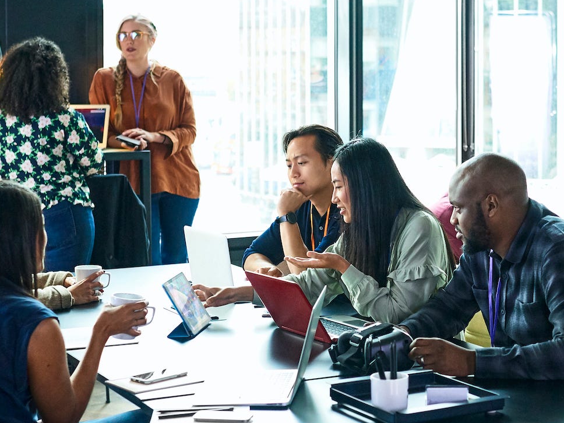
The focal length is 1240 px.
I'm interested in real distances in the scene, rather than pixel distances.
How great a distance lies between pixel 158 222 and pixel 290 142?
3.10 meters

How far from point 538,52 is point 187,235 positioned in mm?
4688

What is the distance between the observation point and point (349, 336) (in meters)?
3.25

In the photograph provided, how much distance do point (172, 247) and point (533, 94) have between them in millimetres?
2782

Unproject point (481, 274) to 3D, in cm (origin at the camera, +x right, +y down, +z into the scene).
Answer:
(57, 18, 352)

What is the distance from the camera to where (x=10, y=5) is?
25.1ft

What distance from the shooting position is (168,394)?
121 inches

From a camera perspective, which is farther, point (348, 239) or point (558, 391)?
point (348, 239)

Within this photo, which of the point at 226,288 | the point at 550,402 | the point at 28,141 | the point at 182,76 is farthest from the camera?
the point at 182,76

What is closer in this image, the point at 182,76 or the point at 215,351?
the point at 215,351

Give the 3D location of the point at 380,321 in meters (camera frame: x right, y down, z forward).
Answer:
(0.31, 0.34, 3.88)

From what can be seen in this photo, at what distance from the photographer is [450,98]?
28.4 feet

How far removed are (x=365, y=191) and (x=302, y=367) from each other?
1.15 meters

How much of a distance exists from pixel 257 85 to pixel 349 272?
4757 millimetres

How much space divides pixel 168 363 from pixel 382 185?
3.27 ft

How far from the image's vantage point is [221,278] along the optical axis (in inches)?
173

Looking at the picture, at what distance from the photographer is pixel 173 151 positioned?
24.4 feet

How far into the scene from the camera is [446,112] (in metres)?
8.66

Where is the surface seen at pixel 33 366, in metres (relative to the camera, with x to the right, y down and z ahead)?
(-0.58, 0.37, 3.00)

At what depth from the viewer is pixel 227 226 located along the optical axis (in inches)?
338

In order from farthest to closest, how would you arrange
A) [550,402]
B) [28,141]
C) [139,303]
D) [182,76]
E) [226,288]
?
[182,76] > [28,141] > [226,288] > [139,303] > [550,402]

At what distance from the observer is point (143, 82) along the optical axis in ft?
24.3

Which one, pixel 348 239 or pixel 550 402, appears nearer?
pixel 550 402
